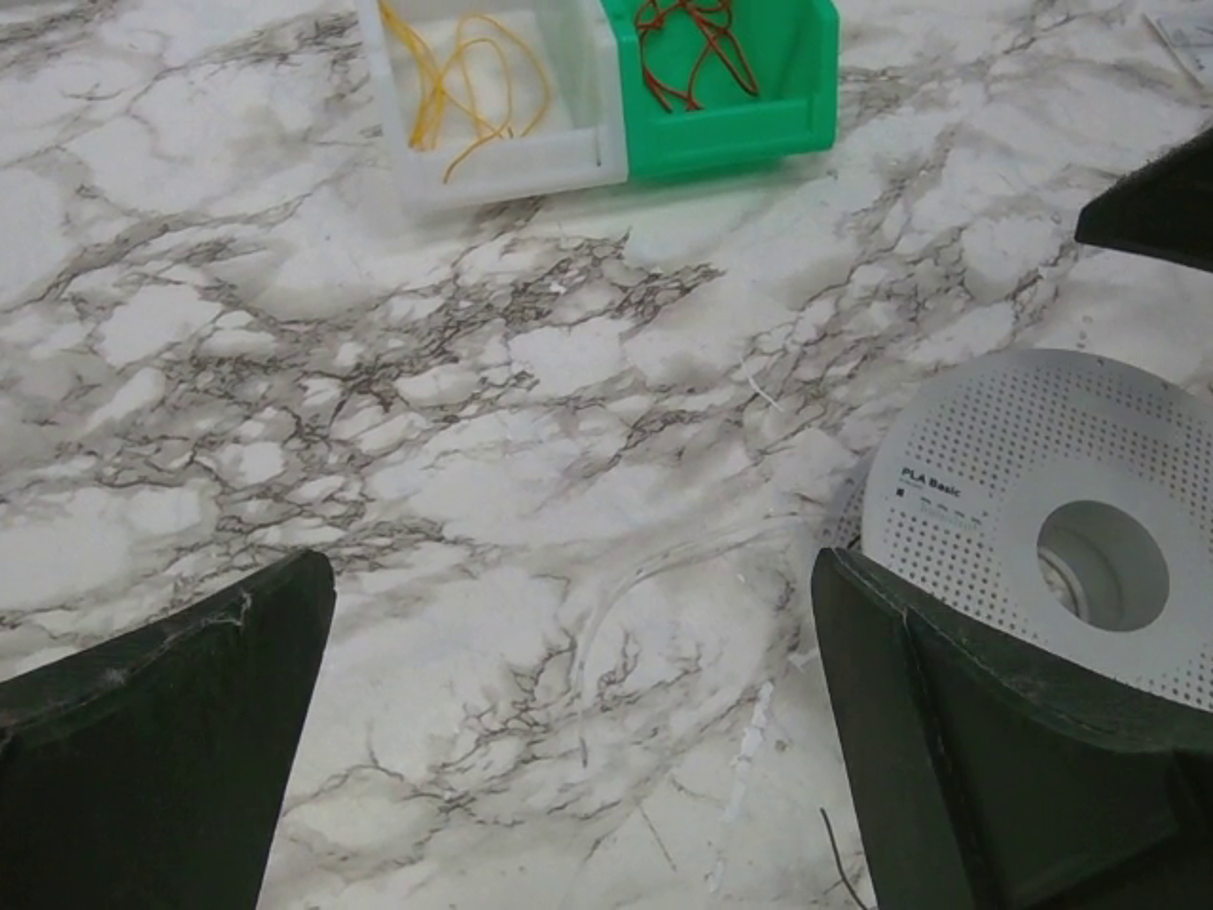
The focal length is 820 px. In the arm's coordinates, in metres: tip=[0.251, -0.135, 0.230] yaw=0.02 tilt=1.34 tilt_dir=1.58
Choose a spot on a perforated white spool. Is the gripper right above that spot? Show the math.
Perforated white spool: pixel (1035, 431)
Where the gripper would land: (550, 743)
Gap right in the picture: about 0.200 m
Gap up in the picture: about 0.118 m
Picture right, in the arm's axes = (cos(yaw), sin(yaw)) = (cos(0.02), sin(0.02)) = (1.000, 0.020)
Picture up, in the arm's axes = (-sin(yaw), cos(yaw)) = (-0.020, 1.000)
Move = gap right * picture right + gap up * picture up = 0.200 * (1.000, 0.020) + 0.118 * (-0.020, 1.000) = (0.198, 0.122) m
Target = tip + move = (0.251, -0.135) + (0.198, 0.122) = (0.449, -0.013) m
Length of the move = sqrt(0.198^2 + 0.122^2) = 0.233 m
Lined up (within 0.02 m)? 0.233 >= 0.02, so no
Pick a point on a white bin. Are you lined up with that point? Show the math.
White bin: pixel (560, 160)
Where the gripper would land: (550, 743)
Gap right in the picture: about -0.005 m
Gap up in the picture: about 0.282 m
Picture right, in the arm's axes = (cos(yaw), sin(yaw)) = (cos(0.02), sin(0.02)) = (1.000, 0.020)
Picture up, in the arm's axes = (-sin(yaw), cos(yaw)) = (-0.020, 1.000)
Move = gap right * picture right + gap up * picture up = -0.005 * (1.000, 0.020) + 0.282 * (-0.020, 1.000) = (-0.011, 0.282) m
Target = tip + move = (0.251, -0.135) + (-0.011, 0.282) = (0.240, 0.147) m
Length of the move = sqrt((-0.011)^2 + 0.282^2) = 0.282 m
Lined up (within 0.02 m)? 0.282 >= 0.02, so no
